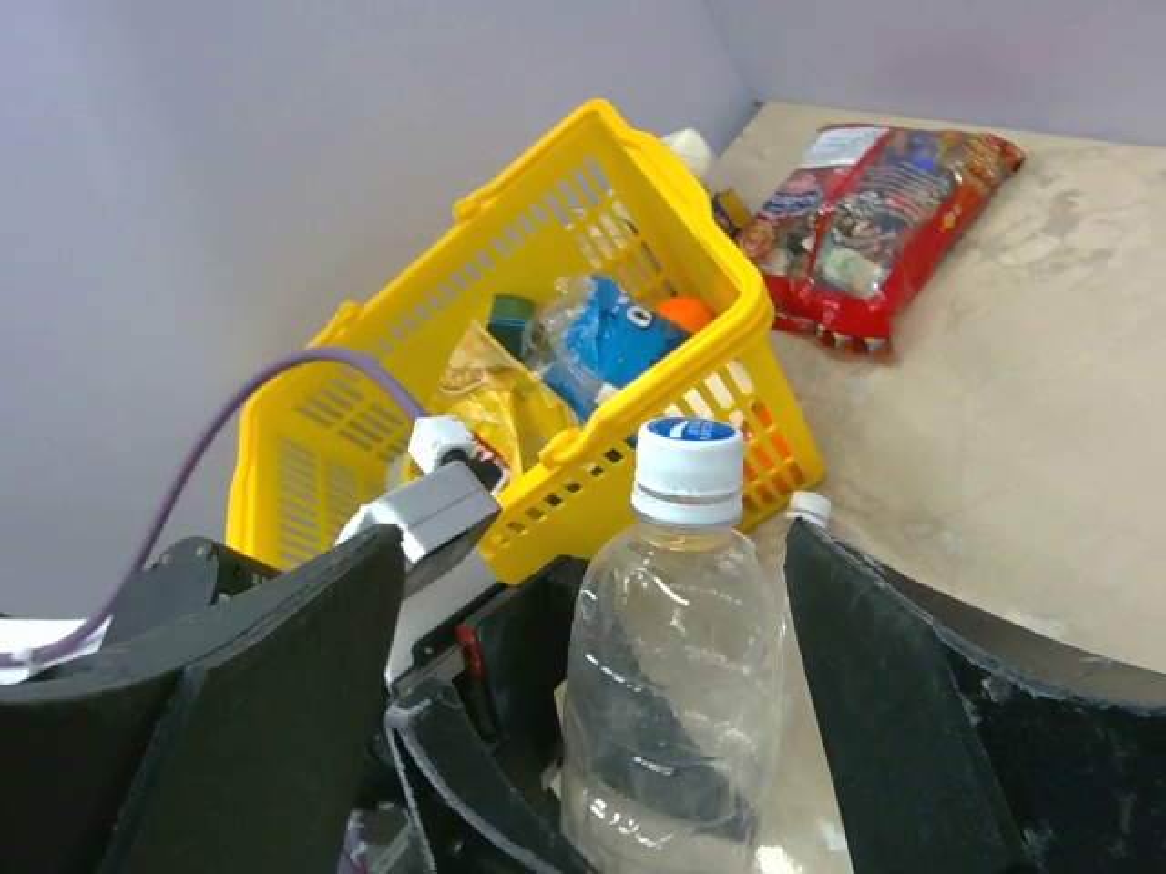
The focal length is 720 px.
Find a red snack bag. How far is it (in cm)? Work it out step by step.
Location: (851, 235)
Edges: (788, 328), (928, 132)
Size in the image = √((928 − 788)² + (328 − 132)²) = 241 px
True size ≈ 20.7 cm
Distance = focal length × true size ÷ size in the image = 720 × 20.7 ÷ 241 = 61.8 cm
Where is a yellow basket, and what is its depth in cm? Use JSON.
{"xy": [596, 201], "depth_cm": 64.0}
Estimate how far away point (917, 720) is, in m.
0.09
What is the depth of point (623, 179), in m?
0.63
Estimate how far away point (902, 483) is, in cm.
54.2
